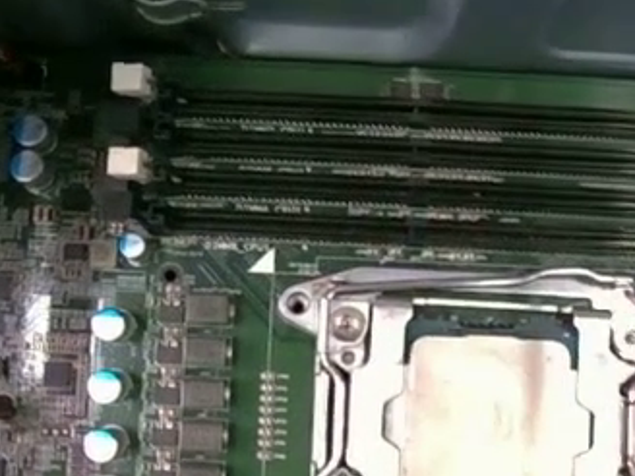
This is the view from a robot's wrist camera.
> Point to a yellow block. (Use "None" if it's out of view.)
None
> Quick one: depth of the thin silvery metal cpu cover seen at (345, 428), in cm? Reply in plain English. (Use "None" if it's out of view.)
18.1 centimeters from the camera.
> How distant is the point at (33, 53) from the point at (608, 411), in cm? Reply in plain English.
Around 16.9 centimeters.
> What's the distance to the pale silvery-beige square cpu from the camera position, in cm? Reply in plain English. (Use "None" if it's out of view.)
Around 17.7 centimeters.
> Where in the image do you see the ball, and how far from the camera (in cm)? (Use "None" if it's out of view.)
None
